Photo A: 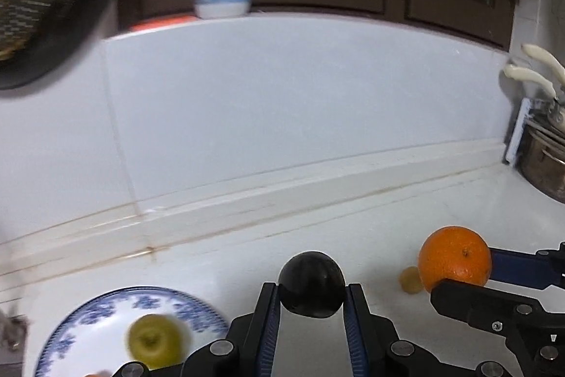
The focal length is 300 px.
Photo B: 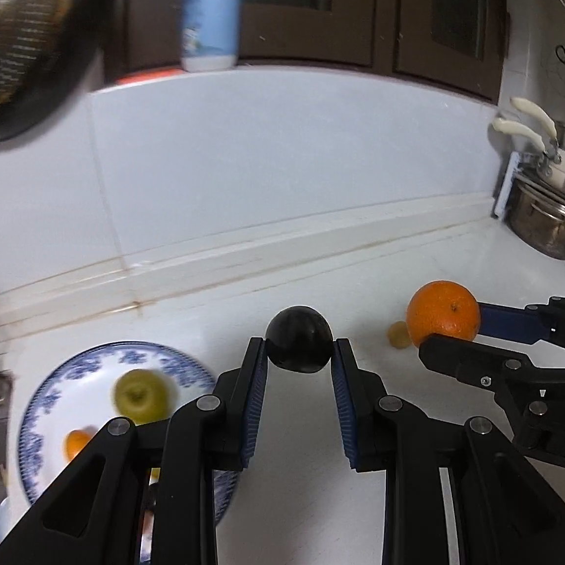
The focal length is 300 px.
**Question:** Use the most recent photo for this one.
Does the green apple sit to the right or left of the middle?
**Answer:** left

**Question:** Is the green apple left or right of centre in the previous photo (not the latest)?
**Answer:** left

